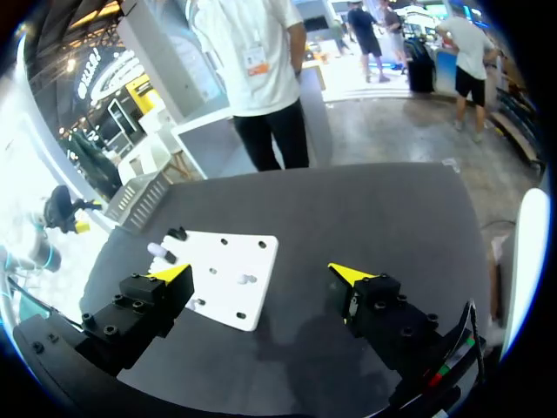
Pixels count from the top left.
Operator: How far is the surface at column 235, row 270 from where the picture was taken? Give it in mm. Roughly is fine. Just the number.
Robot: 288
Operator: What is the distance between the camera and the surface at column 383, row 92? Give it in mm. Roughly is fine. Just the number.
Robot: 1872
Operator: How far does the surface at column 180, row 279 lie from the point of view of this shot? Give it in mm. Roughly is fine. Just the number.
Robot: 83
Operator: Give the 3D distance separating the surface at column 208, row 212 and the surface at column 166, row 228. Give it in mm. Roughly is fine. Just the number.
Robot: 146
Operator: Who's closer to the camera, the surface at column 208, row 212 or the surface at column 379, row 144?
Robot: surface at column 208, row 212
Operator: If I'm looking through this camera, how far away is the surface at column 218, row 192? Give it in mm. Roughly is fine. Just the number.
Robot: 462
